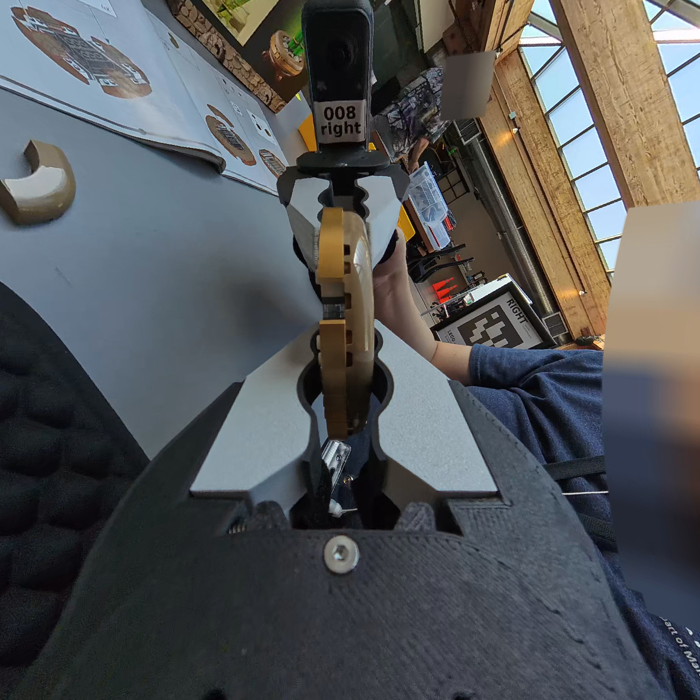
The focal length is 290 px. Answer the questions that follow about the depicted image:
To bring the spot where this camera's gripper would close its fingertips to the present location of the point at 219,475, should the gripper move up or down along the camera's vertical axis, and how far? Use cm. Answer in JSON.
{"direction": "down", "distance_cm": 4.3}

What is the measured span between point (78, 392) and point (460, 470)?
0.448ft

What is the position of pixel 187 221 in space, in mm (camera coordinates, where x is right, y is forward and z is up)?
(-124, 225, 99)

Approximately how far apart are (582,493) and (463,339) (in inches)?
30.85

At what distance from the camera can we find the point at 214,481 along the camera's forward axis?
0.216ft

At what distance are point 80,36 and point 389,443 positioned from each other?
0.334 metres

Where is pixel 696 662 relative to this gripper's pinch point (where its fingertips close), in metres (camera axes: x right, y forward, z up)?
(0.227, 0.039, -0.218)

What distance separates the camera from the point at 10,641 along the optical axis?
0.259ft

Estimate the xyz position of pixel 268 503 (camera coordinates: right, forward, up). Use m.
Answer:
(-0.017, 0.061, -0.032)

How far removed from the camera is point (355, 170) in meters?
0.213

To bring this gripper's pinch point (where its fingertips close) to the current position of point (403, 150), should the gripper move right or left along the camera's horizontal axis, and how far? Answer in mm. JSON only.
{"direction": "right", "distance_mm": 375}

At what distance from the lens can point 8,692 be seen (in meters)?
0.076

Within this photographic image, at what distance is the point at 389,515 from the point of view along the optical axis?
0.243m

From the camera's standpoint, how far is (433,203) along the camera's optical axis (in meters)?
2.005

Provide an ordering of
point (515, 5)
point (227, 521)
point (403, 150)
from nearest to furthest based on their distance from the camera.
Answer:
point (227, 521) → point (403, 150) → point (515, 5)

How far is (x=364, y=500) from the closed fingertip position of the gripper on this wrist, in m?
0.182

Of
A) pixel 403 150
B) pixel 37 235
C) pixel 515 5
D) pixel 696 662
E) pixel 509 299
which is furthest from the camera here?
pixel 515 5

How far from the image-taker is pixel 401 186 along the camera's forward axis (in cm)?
19.5

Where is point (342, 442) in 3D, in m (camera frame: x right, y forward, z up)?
(-0.008, 0.316, -0.100)

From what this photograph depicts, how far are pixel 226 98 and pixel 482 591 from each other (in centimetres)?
50.3

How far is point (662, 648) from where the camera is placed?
197mm

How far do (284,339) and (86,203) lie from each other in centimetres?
15.4

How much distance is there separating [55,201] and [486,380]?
46.3cm

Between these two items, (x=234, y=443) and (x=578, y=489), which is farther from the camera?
(x=578, y=489)

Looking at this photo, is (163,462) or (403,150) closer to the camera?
(163,462)

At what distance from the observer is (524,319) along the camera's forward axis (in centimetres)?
91.4
